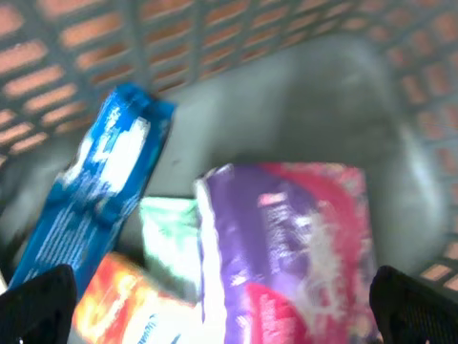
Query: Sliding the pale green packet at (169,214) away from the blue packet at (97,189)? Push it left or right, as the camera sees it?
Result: right
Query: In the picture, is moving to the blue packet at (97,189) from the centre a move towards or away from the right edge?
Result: away from
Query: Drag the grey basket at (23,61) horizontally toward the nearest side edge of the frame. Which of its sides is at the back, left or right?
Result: right
